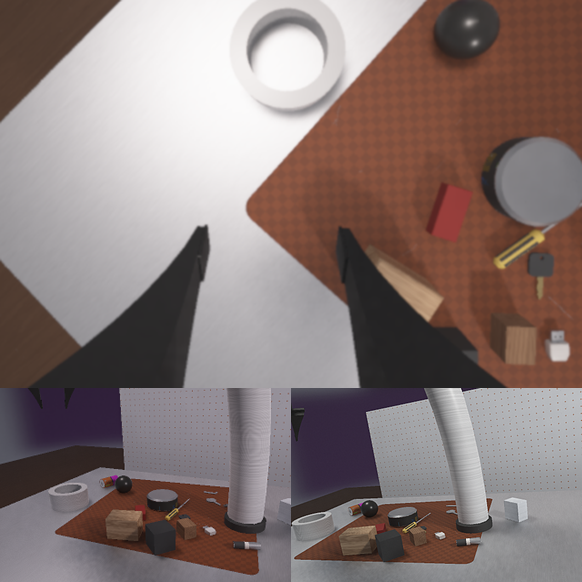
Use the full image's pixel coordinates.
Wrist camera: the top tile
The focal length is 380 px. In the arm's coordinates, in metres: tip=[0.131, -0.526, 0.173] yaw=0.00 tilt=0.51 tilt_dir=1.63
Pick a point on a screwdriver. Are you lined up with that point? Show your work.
Screwdriver: pixel (529, 241)
Where the gripper would land: (282, 169)
Error right in the image ≈ 0.248 m
Error up in the image ≈ -0.070 m
Image right, in the arm's axes = (cos(yaw), sin(yaw)) = (cos(0.00), sin(0.00)) = (1.000, 0.000)
Image up, in the arm's axes = (-sin(yaw), cos(yaw)) = (0.000, 1.000)
Move = error right × image right + error up × image up = 0.248 × (1.000, 0.000) + (-0.070) × (0.000, 1.000) = (0.248, -0.070) m
Target = tip + move = (0.131, -0.526) + (0.248, -0.070) = (0.379, -0.596) m
Length of the move = √(0.248² + (-0.070)²) = 0.258 m
Lined up (within 0.02 m)? 0.258 ≥ 0.02, so no
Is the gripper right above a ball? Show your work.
Ball: pixel (466, 28)
Where the gripper would land: (282, 169)
Error right in the image ≈ 0.163 m
Error up in the image ≈ 0.132 m
Image right, in the arm's axes = (cos(yaw), sin(yaw)) = (cos(0.00), sin(0.00)) = (1.000, 0.000)
Image up, in the arm's axes = (-sin(yaw), cos(yaw)) = (0.000, 1.000)
Move = error right × image right + error up × image up = 0.163 × (1.000, 0.000) + 0.132 × (0.000, 1.000) = (0.163, 0.132) m
Target = tip + move = (0.131, -0.526) + (0.163, 0.132) = (0.294, -0.394) m
Length of the move = √(0.163² + 0.132²) = 0.210 m
Lined up (within 0.02 m)? 0.210 ≥ 0.02, so no
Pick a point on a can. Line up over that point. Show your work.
Can: pixel (534, 180)
Where the gripper would land: (282, 169)
Error right in the image ≈ 0.237 m
Error up in the image ≈ -0.005 m
Image right, in the arm's axes = (cos(yaw), sin(yaw)) = (cos(0.00), sin(0.00)) = (1.000, 0.000)
Image up, in the arm's axes = (-sin(yaw), cos(yaw)) = (0.000, 1.000)
Move = error right × image right + error up × image up = 0.237 × (1.000, 0.000) + (-0.005) × (0.000, 1.000) = (0.237, -0.005) m
Target = tip + move = (0.131, -0.526) + (0.237, -0.005) = (0.368, -0.531) m
Length of the move = √(0.237² + (-0.005)²) = 0.237 m
Lined up already (within 0.02 m)? 0.237 ≥ 0.02, so no
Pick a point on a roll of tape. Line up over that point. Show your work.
Roll of tape: pixel (293, 14)
Where the gripper would land: (282, 169)
Error right in the image ≈ 0.010 m
Error up in the image ≈ 0.153 m
Image right, in the arm's axes = (cos(yaw), sin(yaw)) = (cos(0.00), sin(0.00)) = (1.000, 0.000)
Image up, in the arm's axes = (-sin(yaw), cos(yaw)) = (0.000, 1.000)
Move = error right × image right + error up × image up = 0.010 × (1.000, 0.000) + 0.153 × (0.000, 1.000) = (0.010, 0.153) m
Target = tip + move = (0.131, -0.526) + (0.010, 0.153) = (0.141, -0.373) m
Length of the move = √(0.010² + 0.153²) = 0.153 m
Lined up already (within 0.02 m)? 0.153 ≥ 0.02, so no
